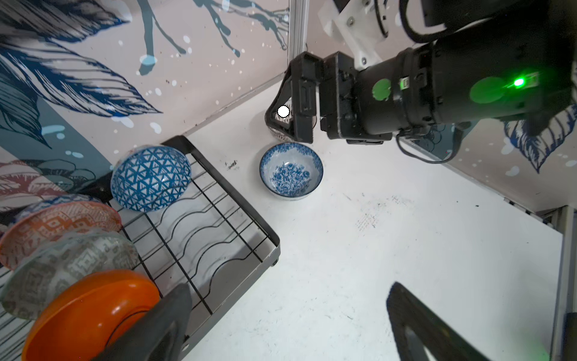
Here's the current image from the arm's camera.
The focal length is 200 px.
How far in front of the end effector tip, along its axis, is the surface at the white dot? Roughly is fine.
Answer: The surface at the white dot: 6 in.
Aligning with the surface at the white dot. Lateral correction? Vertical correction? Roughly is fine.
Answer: 0 in to the left and 2 in up should do it.
